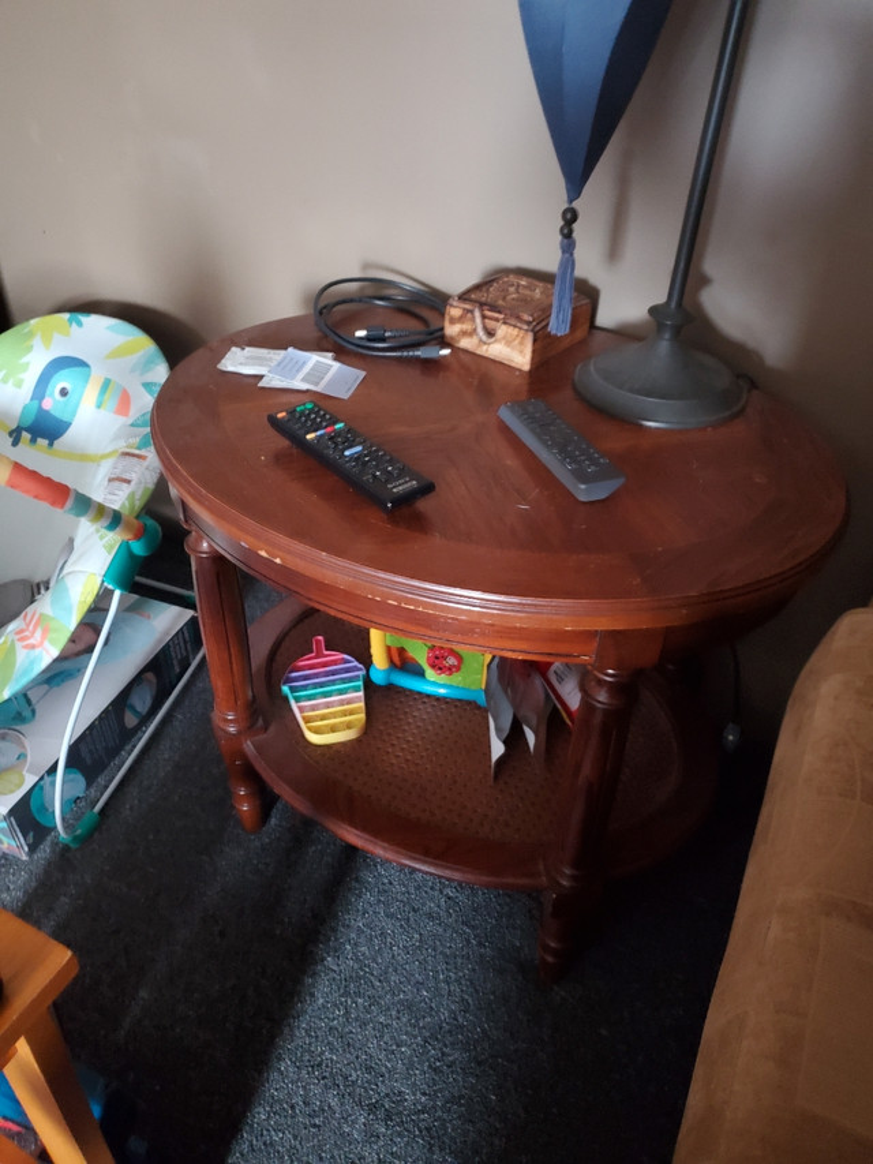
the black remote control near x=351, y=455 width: 4.3 cm
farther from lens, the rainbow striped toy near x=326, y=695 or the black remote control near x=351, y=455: the rainbow striped toy
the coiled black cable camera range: 121.1 cm
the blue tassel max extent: 10.1 cm
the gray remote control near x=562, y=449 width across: 4.3 cm
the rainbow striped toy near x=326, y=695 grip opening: 9.2 cm
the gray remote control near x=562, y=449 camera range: 100.4 cm
